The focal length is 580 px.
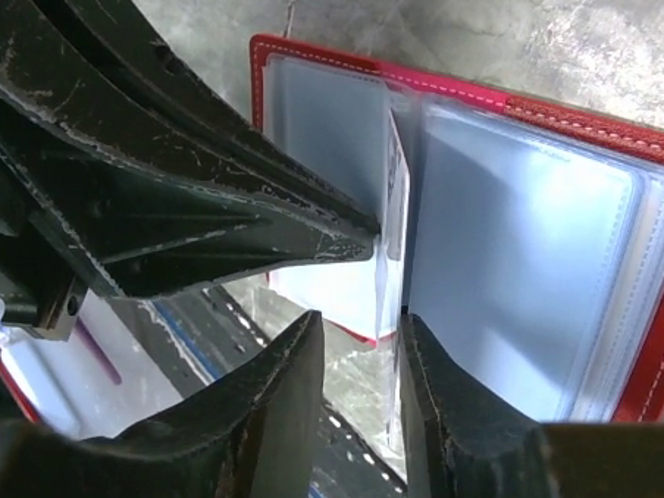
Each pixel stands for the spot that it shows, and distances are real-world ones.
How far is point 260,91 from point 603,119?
12.7 cm

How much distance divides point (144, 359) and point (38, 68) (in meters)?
0.32

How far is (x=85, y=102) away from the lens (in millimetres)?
131

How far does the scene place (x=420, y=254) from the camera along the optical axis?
0.18 m

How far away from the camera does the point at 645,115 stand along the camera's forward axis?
4.73 inches

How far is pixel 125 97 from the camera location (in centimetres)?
14.0

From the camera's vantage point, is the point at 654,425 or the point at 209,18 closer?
the point at 654,425

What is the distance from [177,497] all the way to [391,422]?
0.19 metres

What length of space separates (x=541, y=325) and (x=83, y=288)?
0.14 metres

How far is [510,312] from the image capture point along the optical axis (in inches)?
6.27

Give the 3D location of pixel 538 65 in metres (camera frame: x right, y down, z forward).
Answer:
(0.049, -0.044, 0.135)

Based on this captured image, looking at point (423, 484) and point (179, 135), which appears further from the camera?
point (179, 135)

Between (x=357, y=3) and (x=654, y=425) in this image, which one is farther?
(x=357, y=3)

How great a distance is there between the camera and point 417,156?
16.1 centimetres

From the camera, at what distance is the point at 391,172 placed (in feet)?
0.56

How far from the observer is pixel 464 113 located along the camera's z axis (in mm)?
147

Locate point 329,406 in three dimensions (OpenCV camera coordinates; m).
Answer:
(-0.001, 0.071, 0.260)

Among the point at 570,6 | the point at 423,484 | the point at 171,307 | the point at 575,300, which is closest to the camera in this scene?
the point at 423,484

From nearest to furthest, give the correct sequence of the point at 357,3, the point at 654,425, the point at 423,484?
the point at 654,425
the point at 423,484
the point at 357,3

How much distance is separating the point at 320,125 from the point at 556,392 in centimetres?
11.0

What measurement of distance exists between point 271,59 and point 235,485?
0.16m

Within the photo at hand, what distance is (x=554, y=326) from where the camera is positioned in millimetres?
151

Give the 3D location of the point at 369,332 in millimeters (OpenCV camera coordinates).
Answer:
(14, 32, 218)
